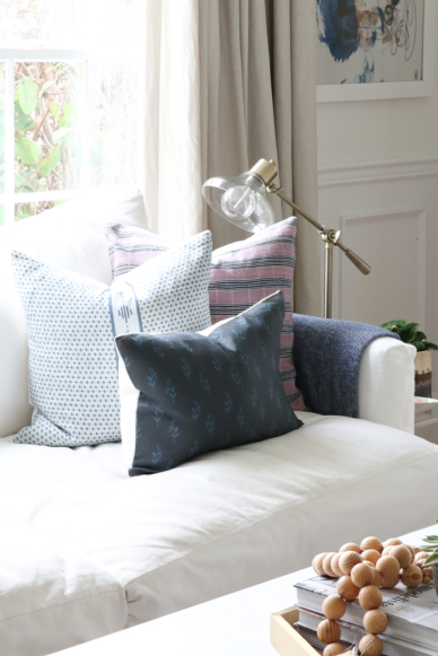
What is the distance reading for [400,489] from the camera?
2504 millimetres

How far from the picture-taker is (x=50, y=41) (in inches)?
134

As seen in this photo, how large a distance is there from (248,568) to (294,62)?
6.40 feet

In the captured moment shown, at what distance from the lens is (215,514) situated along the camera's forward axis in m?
2.17

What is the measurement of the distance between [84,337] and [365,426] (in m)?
0.65

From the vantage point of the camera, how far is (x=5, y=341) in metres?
2.67

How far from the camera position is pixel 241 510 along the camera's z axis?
7.25ft

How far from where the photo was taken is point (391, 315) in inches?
177

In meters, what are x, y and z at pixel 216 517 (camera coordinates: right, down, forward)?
(-0.01, 0.33, 2.16)

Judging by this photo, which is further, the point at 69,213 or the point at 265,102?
the point at 265,102

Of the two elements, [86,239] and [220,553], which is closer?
[220,553]

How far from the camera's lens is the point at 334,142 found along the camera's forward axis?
13.7 feet

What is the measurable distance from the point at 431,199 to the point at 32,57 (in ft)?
6.10

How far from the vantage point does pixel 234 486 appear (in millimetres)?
2284

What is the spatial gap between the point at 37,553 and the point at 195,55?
1.77 metres

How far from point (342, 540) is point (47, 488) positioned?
1.87 ft

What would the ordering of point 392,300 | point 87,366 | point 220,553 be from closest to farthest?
point 220,553, point 87,366, point 392,300

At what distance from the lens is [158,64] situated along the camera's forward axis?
134 inches

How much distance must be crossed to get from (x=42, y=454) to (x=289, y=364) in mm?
658

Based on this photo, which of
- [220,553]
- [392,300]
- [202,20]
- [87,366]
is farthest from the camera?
[392,300]

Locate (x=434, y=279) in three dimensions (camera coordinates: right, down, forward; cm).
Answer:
(82, -18, 466)

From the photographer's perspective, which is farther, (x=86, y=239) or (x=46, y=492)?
(x=86, y=239)

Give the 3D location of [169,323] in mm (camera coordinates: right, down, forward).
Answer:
(-105, -10, 2614)
